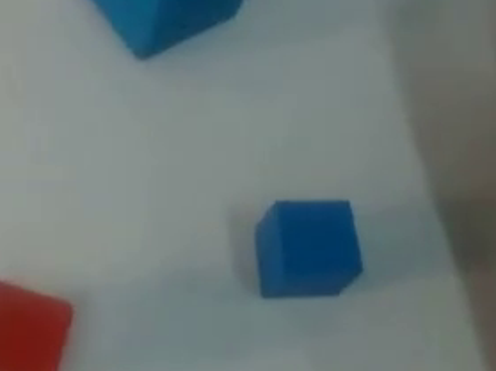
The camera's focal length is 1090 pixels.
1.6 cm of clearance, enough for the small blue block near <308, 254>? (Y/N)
N.
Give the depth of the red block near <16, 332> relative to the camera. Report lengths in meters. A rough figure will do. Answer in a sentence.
The depth of the red block near <16, 332> is 0.33 m.
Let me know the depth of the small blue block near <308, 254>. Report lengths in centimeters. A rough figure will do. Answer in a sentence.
The range from the camera to the small blue block near <308, 254> is 37 cm.
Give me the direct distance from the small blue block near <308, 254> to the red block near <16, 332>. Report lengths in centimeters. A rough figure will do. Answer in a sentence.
The small blue block near <308, 254> and the red block near <16, 332> sit about 10 cm from each other.
